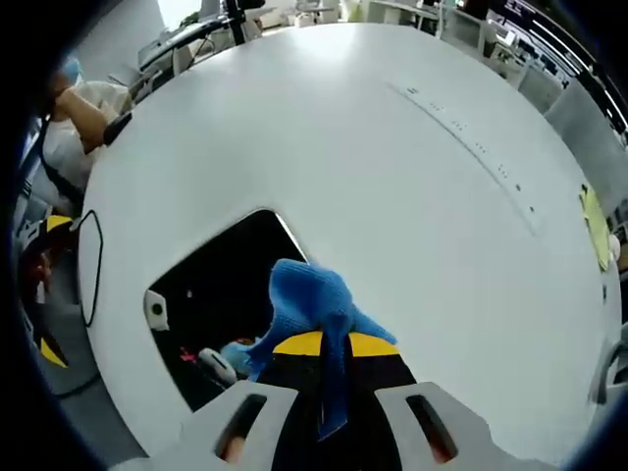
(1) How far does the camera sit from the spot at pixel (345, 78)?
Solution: 9.3 inches.
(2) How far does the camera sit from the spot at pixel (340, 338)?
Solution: 4.2 inches.
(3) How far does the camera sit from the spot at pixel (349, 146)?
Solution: 7.3 inches.
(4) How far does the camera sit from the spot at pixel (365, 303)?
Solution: 5.5 inches.
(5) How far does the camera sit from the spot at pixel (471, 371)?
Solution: 4.6 inches.
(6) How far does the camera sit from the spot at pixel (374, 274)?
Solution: 5.8 inches.
